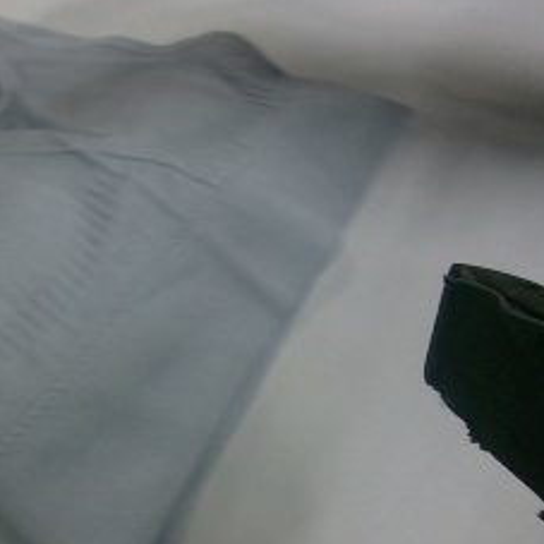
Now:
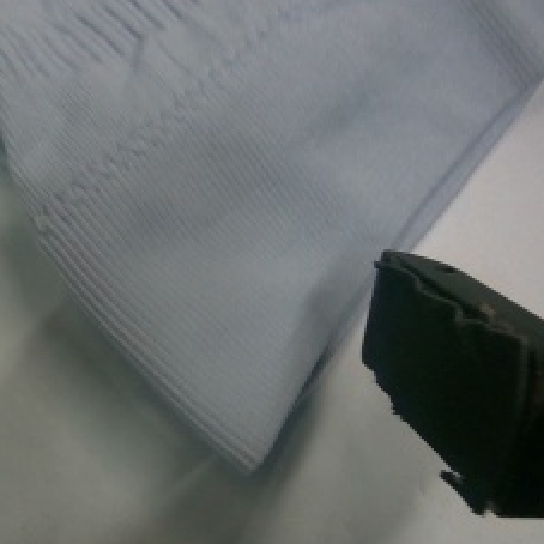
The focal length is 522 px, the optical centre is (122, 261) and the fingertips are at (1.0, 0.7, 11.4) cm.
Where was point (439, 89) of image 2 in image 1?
[225, 332]
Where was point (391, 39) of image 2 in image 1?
[191, 307]
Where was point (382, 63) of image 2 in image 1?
[184, 325]
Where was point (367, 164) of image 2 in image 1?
[183, 391]
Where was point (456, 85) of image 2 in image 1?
[237, 327]
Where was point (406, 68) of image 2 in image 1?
[200, 324]
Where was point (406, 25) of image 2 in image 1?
[196, 298]
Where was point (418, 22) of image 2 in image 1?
[204, 295]
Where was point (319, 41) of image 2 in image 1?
[143, 322]
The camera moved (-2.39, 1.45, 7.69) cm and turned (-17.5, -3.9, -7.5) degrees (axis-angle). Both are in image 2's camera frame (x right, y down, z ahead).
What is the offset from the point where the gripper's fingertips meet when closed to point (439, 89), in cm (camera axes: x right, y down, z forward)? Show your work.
In image 1: (225, 332)
Lens distortion: small
With the camera's turn undone = (225, 332) rotated by (17.5, 3.9, 7.5) degrees = (263, 187)
Disparity in x = 263 - 439 = -176 px
Pixels from centre = 263 - 122 = 141 px
Depth = (focal length × move right - pixels from centre × move ahead) / disparity = (522 × (-2.39) - 141 × 7.69) / (-176) = (-1247.58 - 1084.29) / (-176) = -2331.87 / (-176) = 13.2 cm
Right of the camera = (x - centre x) × depth / focal length = (439 - 122) × 13.2 / 522 = 8.0 cm
Down from the camera = (y - centre y) × depth / focal length = (89 - 261) × 13.2 / 522 = -4.3 cm
Offset = (right, down, depth) - fingertips = (8.0, -4.3, 13.2) - (1.0, 0.7, 11.4) = (7.0, -5.0, 1.8) cm
Between the fingers? no
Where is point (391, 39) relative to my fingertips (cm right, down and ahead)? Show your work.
In image 1: (191, 307)
Lens distortion: small
With the camera's turn undone = (191, 307) rotated by (17.5, 3.9, 7.5) degrees = (233, 157)
Disparity in x = 233 - 391 = -158 px
Pixels from centre = 233 - 122 = 111 px
Depth = (focal length × move right - pixels from centre × move ahead) / disparity = (522 × (-2.39) - 111 × 7.69) / (-158) = (-1247.58 - 853.59) / (-158) = -2101.17 / (-158) = 13.3 cm
Right of the camera = (x - centre x) × depth / focal length = (391 - 122) × 13.3 / 522 = 6.9 cm
Down from the camera = (y - centre y) × depth / focal length = (39 - 261) × 13.3 / 522 = -5.7 cm
Offset = (right, down, depth) - fingertips = (6.9, -5.7, 13.3) - (1.0, 0.7, 11.4) = (5.9, -6.4, 1.9) cm
Between the fingers? no
